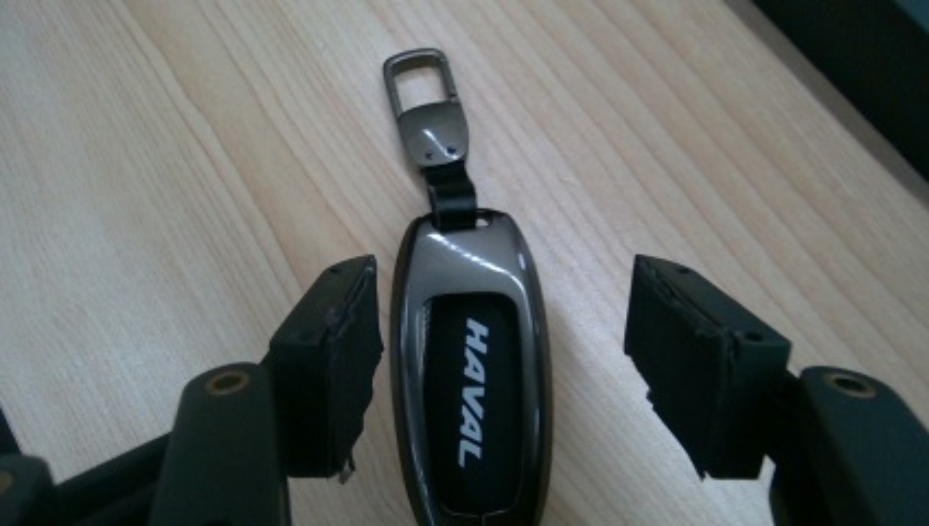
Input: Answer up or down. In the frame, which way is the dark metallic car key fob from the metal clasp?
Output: down
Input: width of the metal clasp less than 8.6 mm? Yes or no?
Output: no
